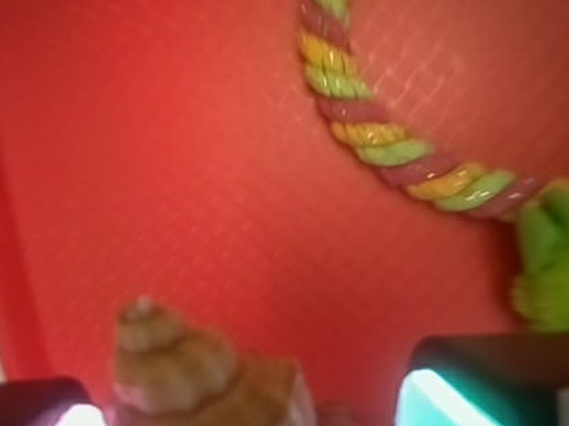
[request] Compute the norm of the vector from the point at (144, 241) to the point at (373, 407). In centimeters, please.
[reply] 11.8 cm
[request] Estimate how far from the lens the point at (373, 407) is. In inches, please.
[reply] 7.2 in
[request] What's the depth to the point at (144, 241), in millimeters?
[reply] 186 mm
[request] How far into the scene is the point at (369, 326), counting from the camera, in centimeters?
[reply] 18.1 cm
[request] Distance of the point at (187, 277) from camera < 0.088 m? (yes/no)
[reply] No
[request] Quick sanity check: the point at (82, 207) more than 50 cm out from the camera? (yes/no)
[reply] No
